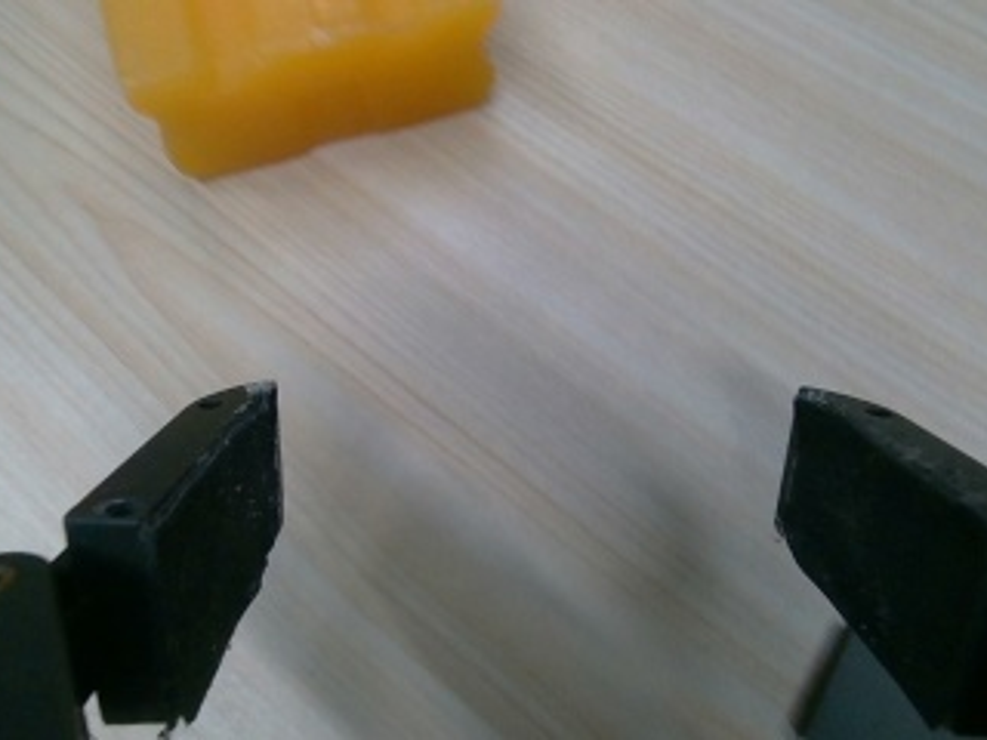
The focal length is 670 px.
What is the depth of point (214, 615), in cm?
7.4
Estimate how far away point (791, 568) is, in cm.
12.6
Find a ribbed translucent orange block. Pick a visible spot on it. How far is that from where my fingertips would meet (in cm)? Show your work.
Where the fingertips would meet: pixel (517, 408), depth ≈ 11.2 cm
Ribbed translucent orange block: pixel (263, 78), depth ≈ 12.0 cm
Forward = object depth - fingertip depth = 12.0 - 11.2 = 0.8 cm
Right of the fingertips ≈ -4.5 cm
Down from the fingertips ≈ -5.9 cm
Straight-line distance = √(forward² + right² + down²) = √(0.8² + (-4.5)² + (-5.9)²) = 7.5 cm
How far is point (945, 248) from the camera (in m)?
0.140
